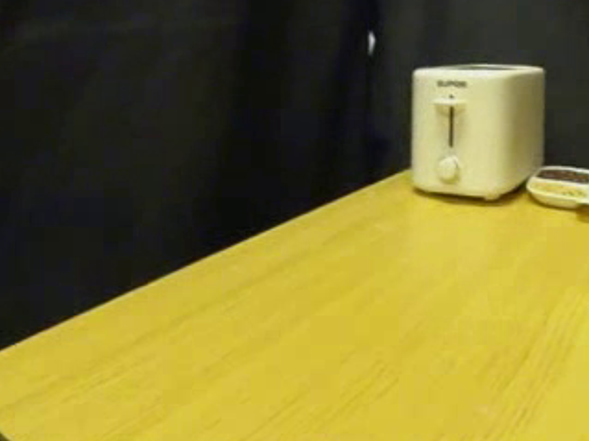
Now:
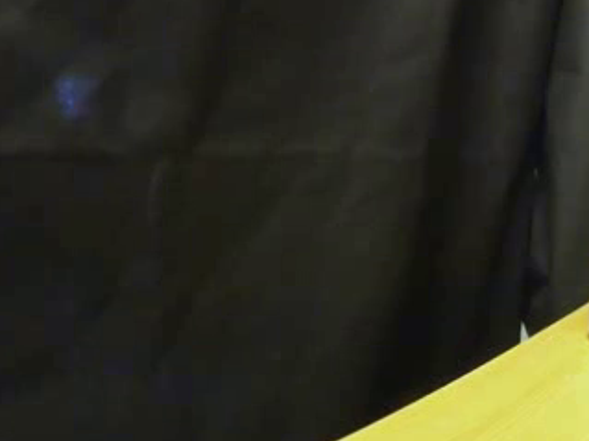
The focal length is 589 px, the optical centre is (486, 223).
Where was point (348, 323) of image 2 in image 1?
[176, 197]
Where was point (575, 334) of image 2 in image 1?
[400, 186]
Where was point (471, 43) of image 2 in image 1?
out of view
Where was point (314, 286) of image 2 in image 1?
[138, 162]
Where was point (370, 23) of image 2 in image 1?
out of view
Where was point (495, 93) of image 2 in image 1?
out of view
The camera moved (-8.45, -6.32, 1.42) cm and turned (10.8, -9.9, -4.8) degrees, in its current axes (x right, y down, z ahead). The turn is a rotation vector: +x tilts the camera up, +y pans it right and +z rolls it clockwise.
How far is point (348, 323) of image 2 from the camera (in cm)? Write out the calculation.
Same point in image 1: (176, 197)
Lens distortion: too large to triangulate
Depth ≈ 60.7 cm
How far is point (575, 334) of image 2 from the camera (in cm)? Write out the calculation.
Same point in image 1: (400, 186)
Lens distortion: too large to triangulate
Depth ≈ 64.0 cm
